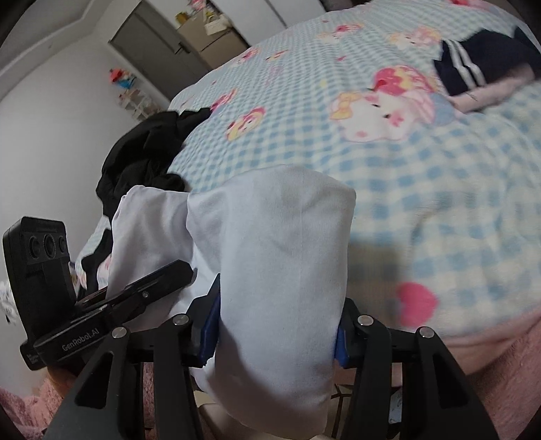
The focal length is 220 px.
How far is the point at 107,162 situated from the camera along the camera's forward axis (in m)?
0.575

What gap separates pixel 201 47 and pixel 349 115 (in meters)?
2.253

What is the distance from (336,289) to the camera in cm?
8.6

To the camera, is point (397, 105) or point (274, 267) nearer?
point (274, 267)

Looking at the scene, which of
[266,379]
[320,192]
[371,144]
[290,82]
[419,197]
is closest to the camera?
[266,379]

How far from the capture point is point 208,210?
0.431 feet

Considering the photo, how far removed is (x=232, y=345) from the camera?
0.082 metres

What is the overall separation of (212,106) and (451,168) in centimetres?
80.8

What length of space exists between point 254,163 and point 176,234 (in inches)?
7.78

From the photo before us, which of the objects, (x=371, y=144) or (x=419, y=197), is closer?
(x=419, y=197)

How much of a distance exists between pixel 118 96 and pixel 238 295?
309.4cm

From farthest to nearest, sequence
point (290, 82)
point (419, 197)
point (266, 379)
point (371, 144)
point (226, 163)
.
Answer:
point (290, 82), point (226, 163), point (371, 144), point (419, 197), point (266, 379)

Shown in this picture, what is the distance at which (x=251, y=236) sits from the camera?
99mm

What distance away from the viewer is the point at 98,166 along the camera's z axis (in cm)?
173.0

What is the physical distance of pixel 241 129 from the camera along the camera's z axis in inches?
17.15

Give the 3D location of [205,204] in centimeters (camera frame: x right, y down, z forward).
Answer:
(-4.1, -1.0, 13.2)

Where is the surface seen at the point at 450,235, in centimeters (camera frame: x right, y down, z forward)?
(13.8, 1.1, 12.2)

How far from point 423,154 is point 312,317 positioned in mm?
184

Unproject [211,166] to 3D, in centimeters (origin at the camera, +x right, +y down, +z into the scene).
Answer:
(-11.9, -10.8, 41.2)

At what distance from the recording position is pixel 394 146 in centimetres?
19.1

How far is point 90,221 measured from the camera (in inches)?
63.88

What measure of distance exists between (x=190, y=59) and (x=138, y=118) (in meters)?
1.013
